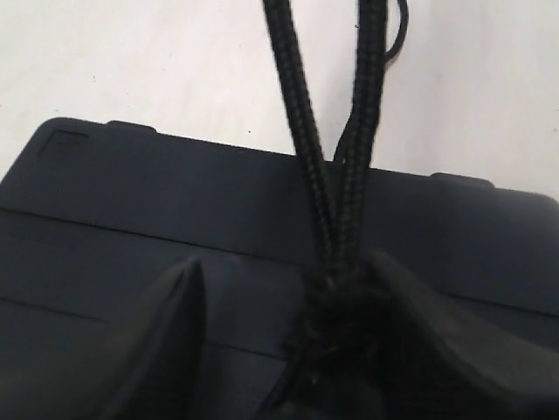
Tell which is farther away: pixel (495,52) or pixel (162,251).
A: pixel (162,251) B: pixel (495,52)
B
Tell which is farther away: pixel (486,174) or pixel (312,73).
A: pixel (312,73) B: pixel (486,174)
A
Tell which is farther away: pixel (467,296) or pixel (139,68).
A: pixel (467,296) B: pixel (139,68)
B
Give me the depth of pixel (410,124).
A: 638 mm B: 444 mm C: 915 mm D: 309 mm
D
